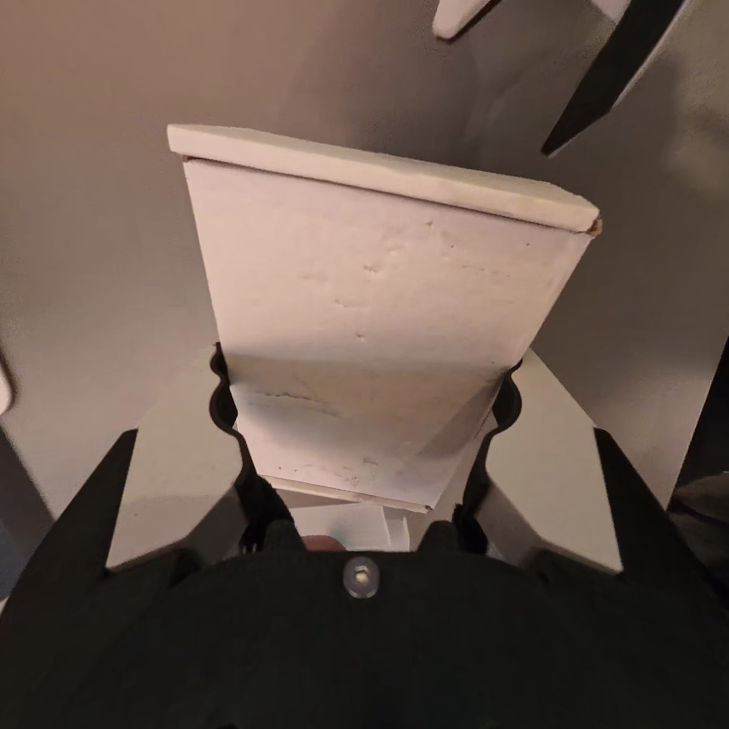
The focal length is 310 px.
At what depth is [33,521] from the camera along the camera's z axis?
0.275m

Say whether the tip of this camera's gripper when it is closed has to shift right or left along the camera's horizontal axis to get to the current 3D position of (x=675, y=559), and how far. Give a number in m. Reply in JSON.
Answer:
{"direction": "right", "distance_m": 0.056}

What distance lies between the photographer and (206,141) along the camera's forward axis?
75 mm

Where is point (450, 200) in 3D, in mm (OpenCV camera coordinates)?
(22, -41, 77)

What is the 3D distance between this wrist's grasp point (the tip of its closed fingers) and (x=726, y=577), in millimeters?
2300

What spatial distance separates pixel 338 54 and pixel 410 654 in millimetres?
251

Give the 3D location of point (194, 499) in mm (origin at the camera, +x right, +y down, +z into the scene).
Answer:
(-36, 29, 65)

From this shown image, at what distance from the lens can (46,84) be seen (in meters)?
0.171

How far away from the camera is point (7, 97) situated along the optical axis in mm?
173

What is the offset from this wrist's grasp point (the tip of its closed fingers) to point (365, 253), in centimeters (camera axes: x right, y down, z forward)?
(0.0, -1.7, -6.3)

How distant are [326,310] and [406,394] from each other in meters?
0.044

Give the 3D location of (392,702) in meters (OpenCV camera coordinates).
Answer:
(0.003, 0.042, 0.038)

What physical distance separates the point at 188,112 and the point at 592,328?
30.6cm

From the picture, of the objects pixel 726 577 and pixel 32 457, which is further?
pixel 726 577

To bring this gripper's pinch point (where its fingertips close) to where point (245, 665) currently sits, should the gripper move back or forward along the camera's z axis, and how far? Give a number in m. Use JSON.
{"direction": "back", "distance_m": 0.111}

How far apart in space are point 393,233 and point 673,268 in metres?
0.255

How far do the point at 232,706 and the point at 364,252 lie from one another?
0.091 metres

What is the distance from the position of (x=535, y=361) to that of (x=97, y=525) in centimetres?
12.7

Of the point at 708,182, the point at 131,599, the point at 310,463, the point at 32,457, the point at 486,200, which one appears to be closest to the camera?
the point at 131,599

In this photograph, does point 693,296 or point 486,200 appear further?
point 693,296

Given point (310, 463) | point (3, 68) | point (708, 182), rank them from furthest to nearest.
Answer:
point (708, 182)
point (3, 68)
point (310, 463)

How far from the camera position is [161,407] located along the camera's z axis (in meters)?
0.089

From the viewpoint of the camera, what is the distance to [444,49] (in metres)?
0.173

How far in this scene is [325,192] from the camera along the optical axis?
80 millimetres

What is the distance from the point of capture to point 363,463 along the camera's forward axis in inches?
5.53

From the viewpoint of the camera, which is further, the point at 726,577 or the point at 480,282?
the point at 726,577

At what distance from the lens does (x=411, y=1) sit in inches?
6.52
